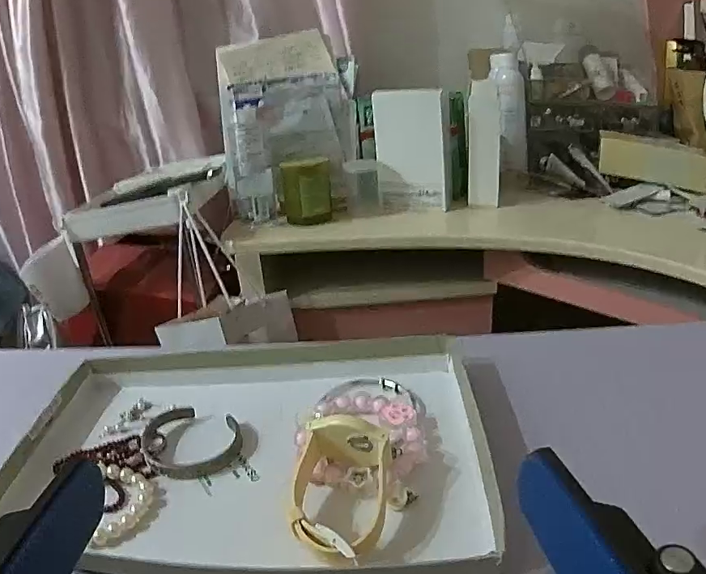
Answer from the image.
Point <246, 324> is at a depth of 69 centimetres.
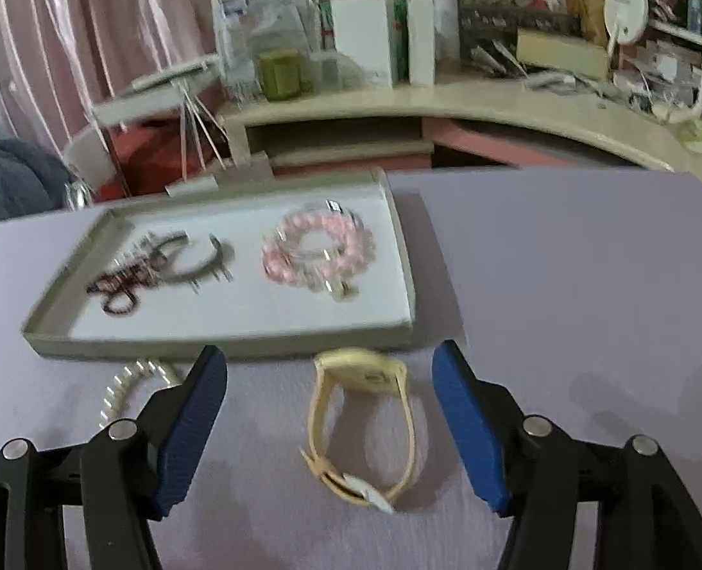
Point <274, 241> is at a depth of 32 centimetres.
